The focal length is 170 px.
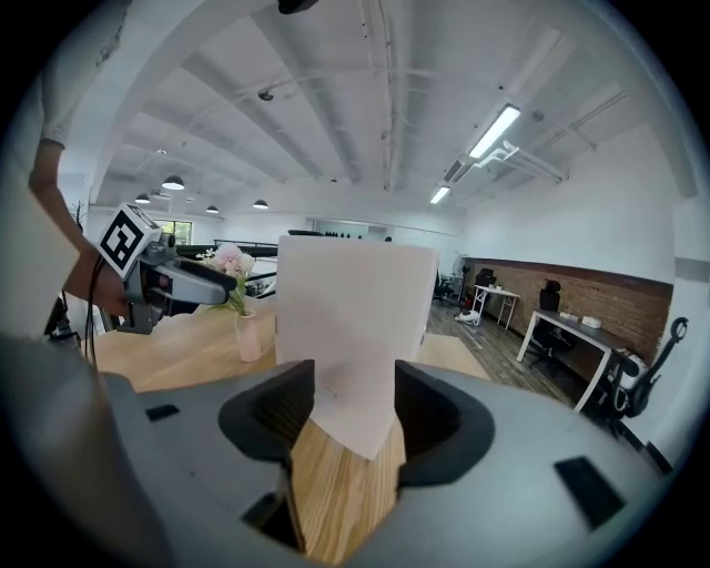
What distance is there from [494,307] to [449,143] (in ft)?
12.03

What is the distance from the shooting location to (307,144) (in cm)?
345.8

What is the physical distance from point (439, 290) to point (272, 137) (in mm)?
5548

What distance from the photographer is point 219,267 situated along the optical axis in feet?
1.01

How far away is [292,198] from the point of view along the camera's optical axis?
5561mm

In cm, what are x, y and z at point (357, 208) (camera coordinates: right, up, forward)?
(8.7, 247.8, 544.3)

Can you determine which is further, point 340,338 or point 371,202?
point 371,202

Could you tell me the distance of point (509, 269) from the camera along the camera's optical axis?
9.269 feet

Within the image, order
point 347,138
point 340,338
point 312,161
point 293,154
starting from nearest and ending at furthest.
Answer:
point 340,338, point 347,138, point 293,154, point 312,161

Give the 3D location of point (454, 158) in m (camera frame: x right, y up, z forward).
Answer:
(2.127, 2.634, 2.808)

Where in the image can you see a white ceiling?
[332,100]

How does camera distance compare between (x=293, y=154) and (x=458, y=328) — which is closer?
(x=458, y=328)

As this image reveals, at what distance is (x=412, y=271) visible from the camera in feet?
0.49

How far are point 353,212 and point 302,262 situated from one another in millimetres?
5723

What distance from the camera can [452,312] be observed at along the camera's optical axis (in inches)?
141.18

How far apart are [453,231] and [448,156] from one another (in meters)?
2.89

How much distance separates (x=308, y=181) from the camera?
17.690 ft

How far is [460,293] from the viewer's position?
443.0 centimetres

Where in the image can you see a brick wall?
(576,287)
